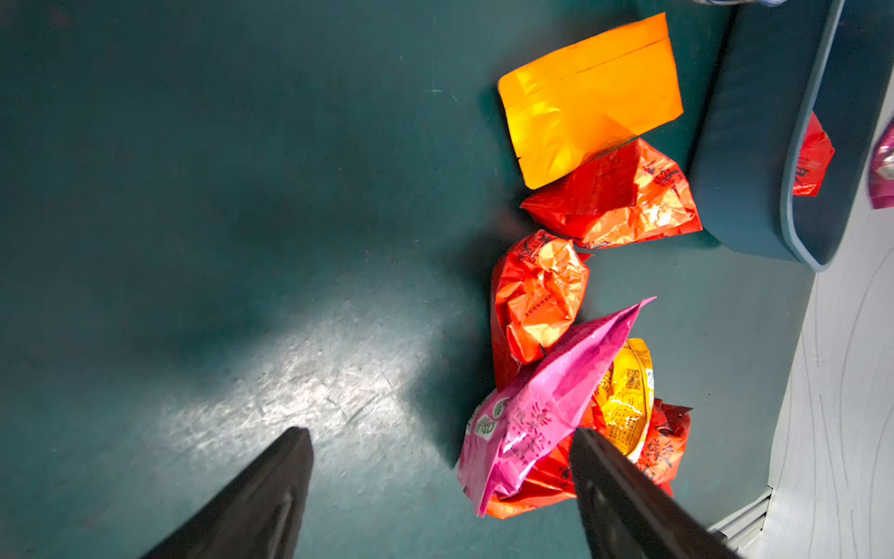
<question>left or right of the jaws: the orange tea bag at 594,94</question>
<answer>right</answer>
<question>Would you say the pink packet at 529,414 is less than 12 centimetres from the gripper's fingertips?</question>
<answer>yes</answer>
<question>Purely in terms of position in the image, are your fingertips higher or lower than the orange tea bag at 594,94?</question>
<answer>lower</answer>
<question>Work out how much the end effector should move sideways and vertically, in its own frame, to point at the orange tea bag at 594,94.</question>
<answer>right: 78 millimetres and up: 92 millimetres</answer>
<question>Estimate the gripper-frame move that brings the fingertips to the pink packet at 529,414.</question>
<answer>right: 40 millimetres, down: 34 millimetres and forward: 41 millimetres</answer>
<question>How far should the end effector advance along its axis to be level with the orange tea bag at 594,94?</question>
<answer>124 millimetres</answer>
